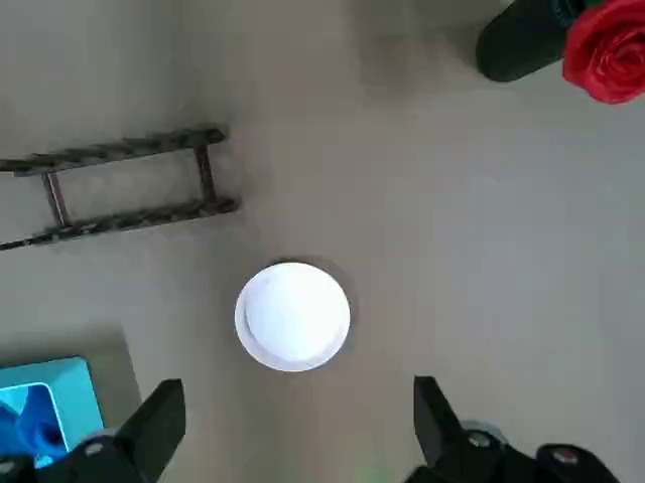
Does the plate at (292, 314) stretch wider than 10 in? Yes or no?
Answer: No.
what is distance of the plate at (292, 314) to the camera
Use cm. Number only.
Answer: 64.5
